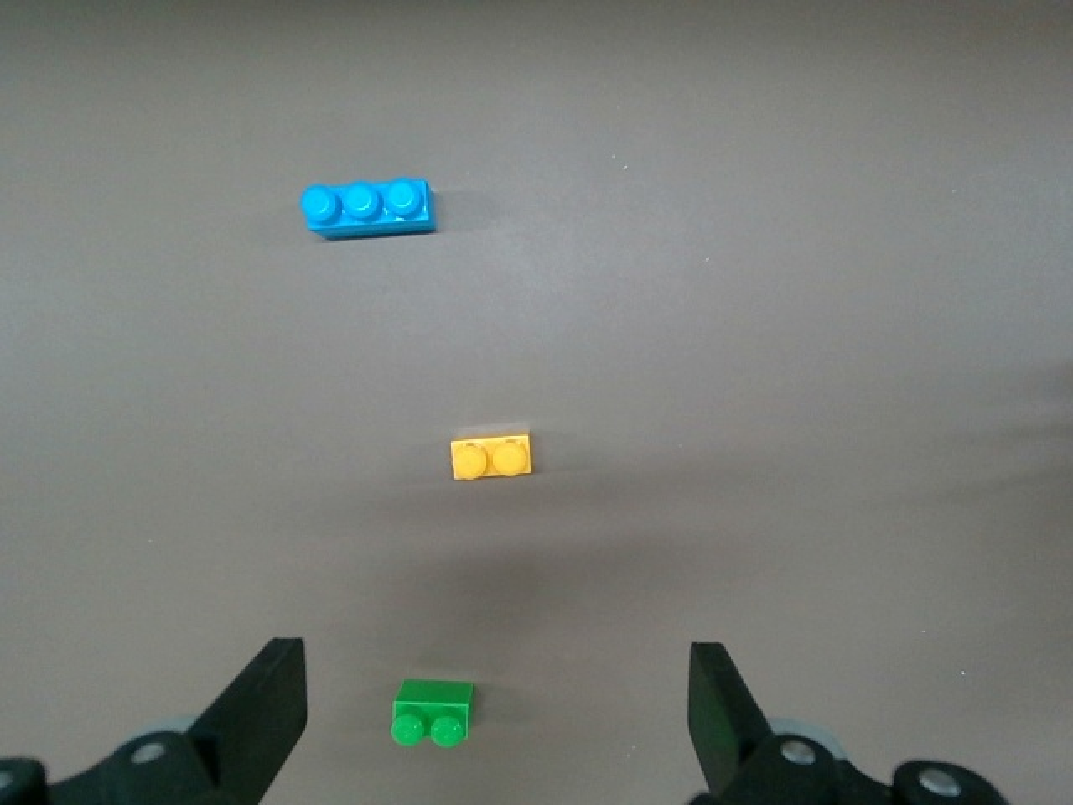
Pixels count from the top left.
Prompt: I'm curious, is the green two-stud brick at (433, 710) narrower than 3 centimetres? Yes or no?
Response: no

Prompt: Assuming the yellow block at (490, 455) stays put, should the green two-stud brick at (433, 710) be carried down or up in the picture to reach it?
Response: up

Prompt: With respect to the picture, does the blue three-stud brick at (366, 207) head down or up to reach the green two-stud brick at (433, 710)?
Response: down

